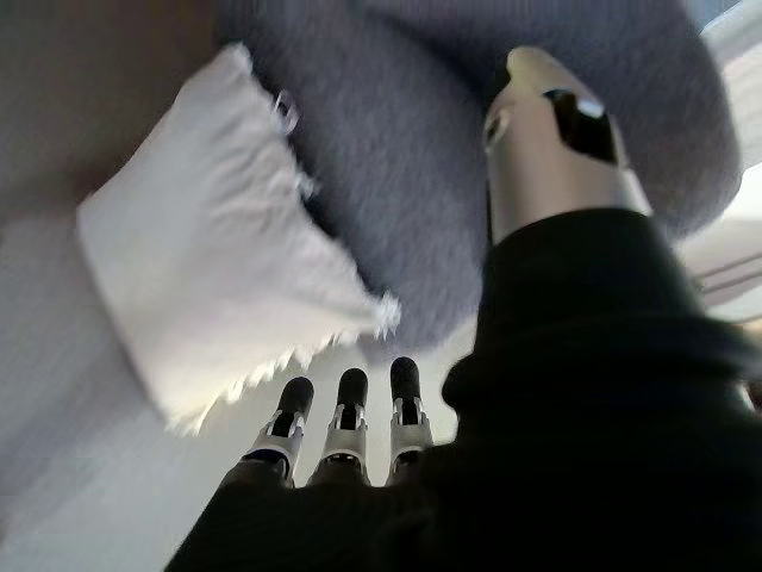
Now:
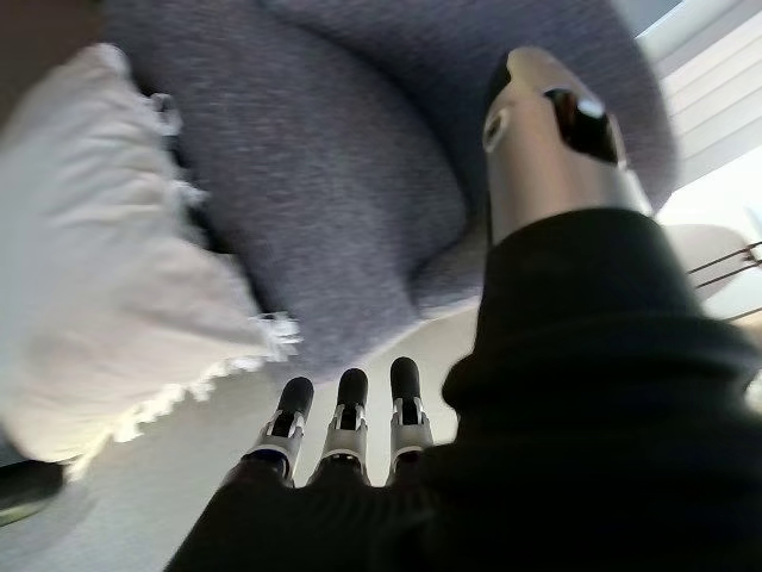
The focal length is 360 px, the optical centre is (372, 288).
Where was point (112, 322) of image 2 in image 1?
[251, 296]
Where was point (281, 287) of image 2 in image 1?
[386, 272]
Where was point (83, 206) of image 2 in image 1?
[228, 196]
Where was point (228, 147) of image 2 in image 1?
[339, 144]
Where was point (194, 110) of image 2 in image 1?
[314, 109]
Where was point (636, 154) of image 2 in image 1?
[695, 153]
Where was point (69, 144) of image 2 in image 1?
[214, 141]
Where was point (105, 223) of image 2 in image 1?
[246, 211]
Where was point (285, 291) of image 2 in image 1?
[389, 275]
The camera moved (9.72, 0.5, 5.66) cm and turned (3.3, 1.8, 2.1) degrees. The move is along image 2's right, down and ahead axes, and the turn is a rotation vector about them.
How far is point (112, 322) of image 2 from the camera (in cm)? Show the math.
Same point in image 1: (251, 296)
Lens distortion: small
Corrected for the turn = (251, 296) rotated by (-3.3, -1.8, -2.1) degrees = (239, 322)
Shift in x = 239 - 112 = 127 px
Pixels from centre = 239 - 372 = -133 px
Depth = (focal length * move right - pixels from centre * move ahead) / shift = (360 * 9.72 - (-133) * 5.66) / 127 = (3499.2 - (-752.78)) / 127 = 4251.98 / 127 = 33.5 cm
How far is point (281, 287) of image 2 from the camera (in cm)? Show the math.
Same point in image 1: (386, 272)
Lens distortion: small
Corrected for the turn = (386, 272) rotated by (-3.3, -1.8, -2.1) degrees = (374, 292)
Shift in x = 374 - 281 = 93 px
Pixels from centre = 374 - 372 = 2 px
Depth = (focal length * move right - pixels from centre * move ahead) / shift = (360 * 9.72 - 2 * 5.66) / 93 = (3499.2 - 11.32) / 93 = 3487.88 / 93 = 37.5 cm
